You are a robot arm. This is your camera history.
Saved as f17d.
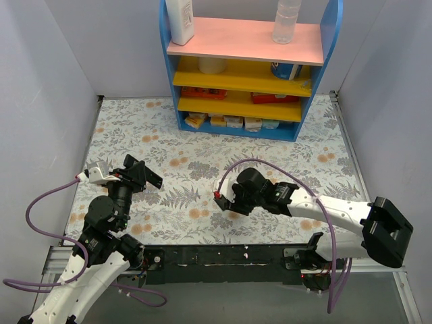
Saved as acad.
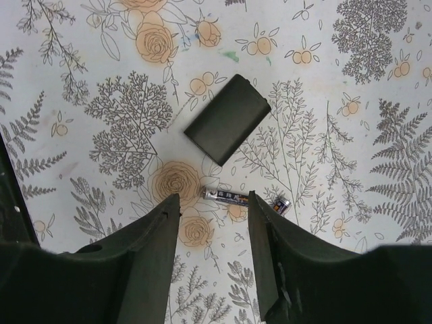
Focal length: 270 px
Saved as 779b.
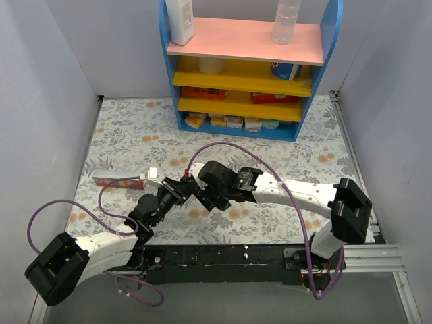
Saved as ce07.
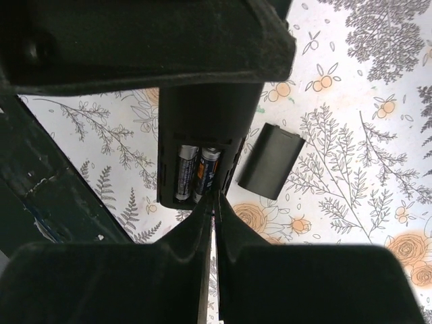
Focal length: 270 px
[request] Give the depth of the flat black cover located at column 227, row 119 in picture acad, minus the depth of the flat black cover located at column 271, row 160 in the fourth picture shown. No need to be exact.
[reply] -35 mm.
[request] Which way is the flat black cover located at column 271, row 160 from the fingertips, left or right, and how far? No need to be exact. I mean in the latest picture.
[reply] Right by 50 mm.
